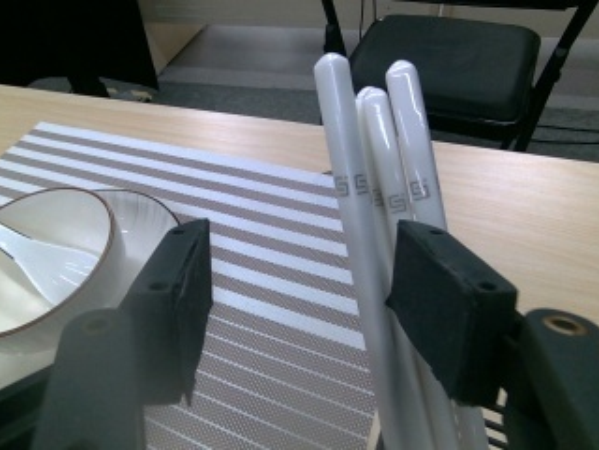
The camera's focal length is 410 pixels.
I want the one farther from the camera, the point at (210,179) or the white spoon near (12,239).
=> The point at (210,179)
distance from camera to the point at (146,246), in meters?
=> 0.322 meters
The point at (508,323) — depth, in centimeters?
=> 7.2 centimeters
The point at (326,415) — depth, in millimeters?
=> 243 millimeters
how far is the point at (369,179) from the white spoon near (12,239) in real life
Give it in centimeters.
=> 26.7 centimeters
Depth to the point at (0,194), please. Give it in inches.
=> 15.5 inches
